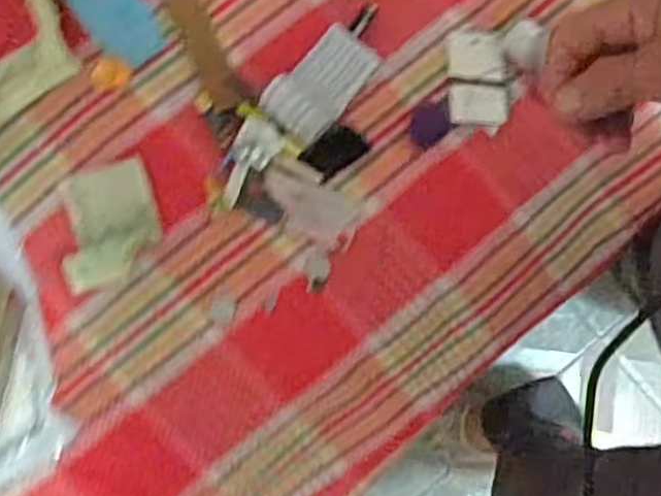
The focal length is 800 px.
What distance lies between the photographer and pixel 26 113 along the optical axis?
587mm

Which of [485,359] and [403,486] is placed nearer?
[485,359]

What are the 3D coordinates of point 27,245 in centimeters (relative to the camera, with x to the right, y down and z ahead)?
(-22.5, -0.2, 59.2)

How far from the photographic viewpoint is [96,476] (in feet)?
1.830

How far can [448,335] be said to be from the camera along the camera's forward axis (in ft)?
1.995

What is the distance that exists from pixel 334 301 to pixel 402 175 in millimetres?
107

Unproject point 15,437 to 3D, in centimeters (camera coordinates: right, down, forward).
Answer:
(-22.0, 13.3, 55.9)

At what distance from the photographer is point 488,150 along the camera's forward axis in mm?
601

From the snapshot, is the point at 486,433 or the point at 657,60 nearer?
the point at 657,60

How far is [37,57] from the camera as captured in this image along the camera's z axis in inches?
22.88

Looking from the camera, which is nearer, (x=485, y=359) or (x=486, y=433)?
(x=485, y=359)

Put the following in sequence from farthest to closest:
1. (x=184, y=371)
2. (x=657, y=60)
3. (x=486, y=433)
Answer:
(x=486, y=433), (x=184, y=371), (x=657, y=60)

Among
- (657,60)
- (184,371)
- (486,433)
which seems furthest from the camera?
(486,433)

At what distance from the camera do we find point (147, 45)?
592 millimetres

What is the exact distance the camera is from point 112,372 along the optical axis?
574 mm

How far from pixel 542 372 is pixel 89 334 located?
814 mm

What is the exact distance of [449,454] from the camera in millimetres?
1195

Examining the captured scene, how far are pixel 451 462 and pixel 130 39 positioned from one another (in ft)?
2.752

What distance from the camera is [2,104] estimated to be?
1.913ft

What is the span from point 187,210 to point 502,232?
0.237 meters

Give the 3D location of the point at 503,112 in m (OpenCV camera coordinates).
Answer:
(0.130, -0.101, 0.598)

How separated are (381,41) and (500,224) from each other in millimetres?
168

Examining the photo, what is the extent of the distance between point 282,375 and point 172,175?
0.544 feet
